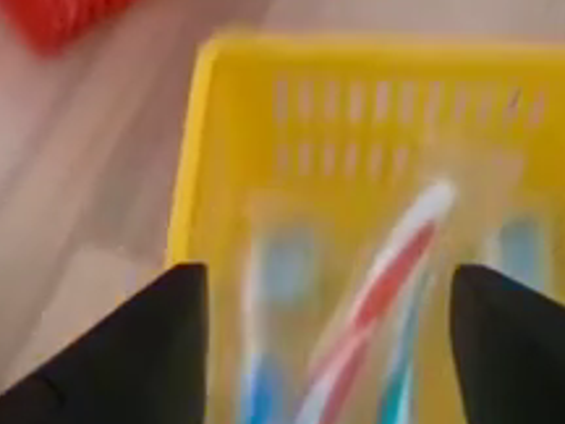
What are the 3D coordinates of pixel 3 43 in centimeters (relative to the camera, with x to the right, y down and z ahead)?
(-9.9, -6.0, 29.5)

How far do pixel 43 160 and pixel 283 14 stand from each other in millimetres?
98

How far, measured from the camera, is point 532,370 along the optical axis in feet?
0.272

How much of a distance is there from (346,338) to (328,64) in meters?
0.075

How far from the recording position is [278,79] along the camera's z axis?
23.0 cm

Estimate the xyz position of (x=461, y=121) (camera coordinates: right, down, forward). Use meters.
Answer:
(0.049, -0.025, 0.235)

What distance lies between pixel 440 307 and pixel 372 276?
0.020 m

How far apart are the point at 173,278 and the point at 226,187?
0.434 ft

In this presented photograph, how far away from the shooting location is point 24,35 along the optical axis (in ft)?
0.899

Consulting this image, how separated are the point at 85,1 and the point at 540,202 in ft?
0.524

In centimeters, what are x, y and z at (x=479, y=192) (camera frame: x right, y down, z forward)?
(5.7, -0.6, 24.6)

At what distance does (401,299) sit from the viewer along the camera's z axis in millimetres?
234

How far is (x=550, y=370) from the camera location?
0.079 metres

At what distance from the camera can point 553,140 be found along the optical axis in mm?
234

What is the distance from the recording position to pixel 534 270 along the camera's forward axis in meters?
0.230

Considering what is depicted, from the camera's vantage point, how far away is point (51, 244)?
260 millimetres

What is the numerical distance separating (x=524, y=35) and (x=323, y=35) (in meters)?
0.069

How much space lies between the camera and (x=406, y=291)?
0.235 metres
